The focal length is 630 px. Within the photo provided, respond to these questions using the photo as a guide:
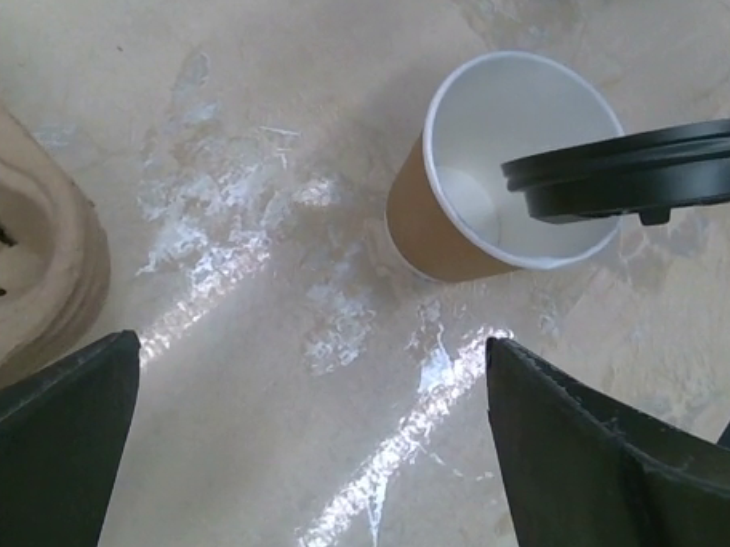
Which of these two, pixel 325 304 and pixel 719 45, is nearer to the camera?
pixel 325 304

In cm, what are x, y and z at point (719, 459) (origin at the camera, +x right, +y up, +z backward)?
(4.6, -2.4, -8.2)

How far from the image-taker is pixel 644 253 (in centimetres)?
35.5

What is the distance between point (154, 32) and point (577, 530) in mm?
296

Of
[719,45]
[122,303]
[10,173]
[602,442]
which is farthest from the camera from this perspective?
[719,45]

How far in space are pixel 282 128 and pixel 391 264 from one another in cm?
8.8

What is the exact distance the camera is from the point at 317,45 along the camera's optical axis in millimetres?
328

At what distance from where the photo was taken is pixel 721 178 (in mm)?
153

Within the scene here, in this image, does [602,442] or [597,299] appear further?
[597,299]

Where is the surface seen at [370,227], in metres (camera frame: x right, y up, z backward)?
(0.003, 0.023, -0.313)

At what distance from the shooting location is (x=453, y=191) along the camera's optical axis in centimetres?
32.9

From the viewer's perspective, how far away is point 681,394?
1.120 ft

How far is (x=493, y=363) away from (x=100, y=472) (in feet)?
0.287

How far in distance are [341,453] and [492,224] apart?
5.52 inches

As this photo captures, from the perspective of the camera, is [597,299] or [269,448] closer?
[269,448]

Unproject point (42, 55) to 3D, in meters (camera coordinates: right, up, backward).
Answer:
(-0.153, 0.104, -0.286)

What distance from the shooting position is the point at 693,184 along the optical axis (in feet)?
0.504

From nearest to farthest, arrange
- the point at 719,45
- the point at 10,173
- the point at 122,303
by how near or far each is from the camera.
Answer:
the point at 10,173, the point at 122,303, the point at 719,45

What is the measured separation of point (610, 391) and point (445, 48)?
0.206 m

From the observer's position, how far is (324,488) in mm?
278

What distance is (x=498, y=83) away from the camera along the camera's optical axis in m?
0.260

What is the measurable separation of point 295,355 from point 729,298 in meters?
0.255

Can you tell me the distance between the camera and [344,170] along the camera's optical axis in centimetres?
31.6
